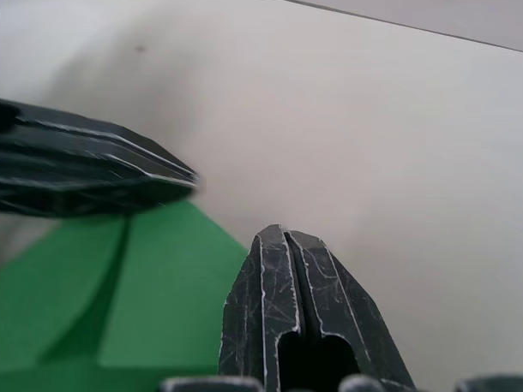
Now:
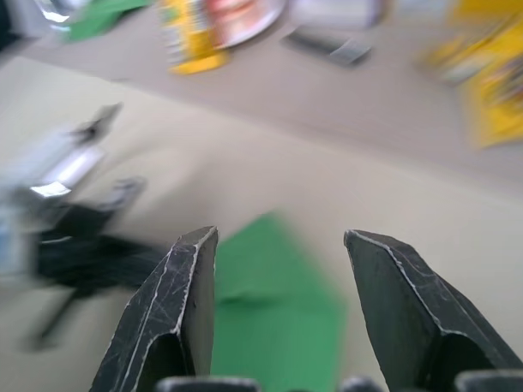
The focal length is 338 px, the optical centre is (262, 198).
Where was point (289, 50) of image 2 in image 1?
out of view
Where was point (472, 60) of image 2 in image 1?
out of view
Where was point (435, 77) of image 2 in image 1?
out of view
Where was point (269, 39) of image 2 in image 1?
out of view
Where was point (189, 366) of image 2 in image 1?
on the gripper
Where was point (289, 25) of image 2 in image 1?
out of view
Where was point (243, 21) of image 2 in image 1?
out of view
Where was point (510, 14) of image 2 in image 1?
out of view
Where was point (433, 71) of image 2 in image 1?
out of view
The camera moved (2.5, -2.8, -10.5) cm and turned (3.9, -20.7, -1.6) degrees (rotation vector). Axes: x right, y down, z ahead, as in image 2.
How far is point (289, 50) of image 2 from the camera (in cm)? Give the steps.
In image 1: out of view, so can't triangulate
Depth by eye ~ 37.6 cm
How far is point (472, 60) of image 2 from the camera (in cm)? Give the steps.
In image 1: out of view, so can't triangulate
Depth by eye ~ 27.6 cm
